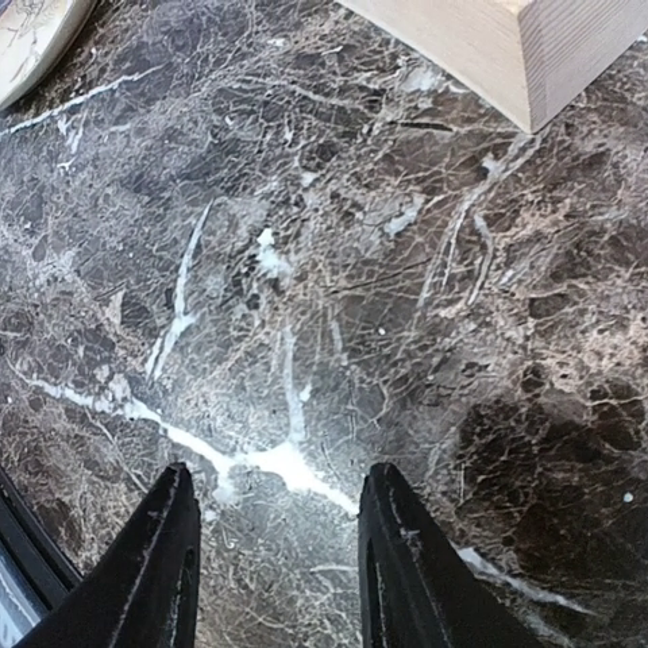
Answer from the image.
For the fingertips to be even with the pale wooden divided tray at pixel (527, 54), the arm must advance 2.1in.
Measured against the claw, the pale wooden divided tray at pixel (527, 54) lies right.
